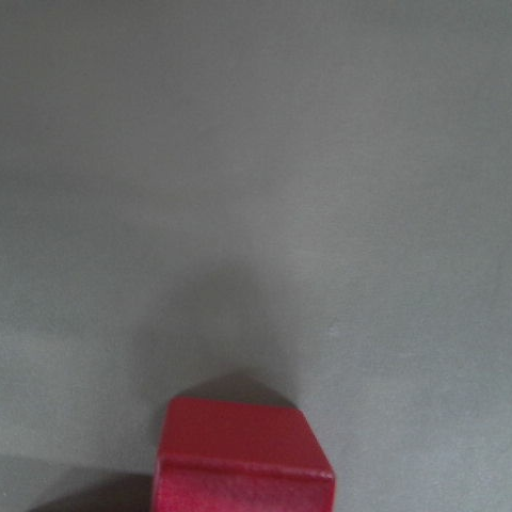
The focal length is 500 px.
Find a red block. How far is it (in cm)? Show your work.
Pixel: (229, 458)
Endpoints: (158, 454), (323, 454)
Apparent size = 323 - 158 = 165 px
Real size ≈ 4.9 cm
Distance from the camera = focal length × real size / apparent size = 500 × 4.9 / 165 = 14.8 cm
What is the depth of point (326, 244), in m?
0.182
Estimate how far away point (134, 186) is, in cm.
18.1
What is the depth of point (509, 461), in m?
0.186
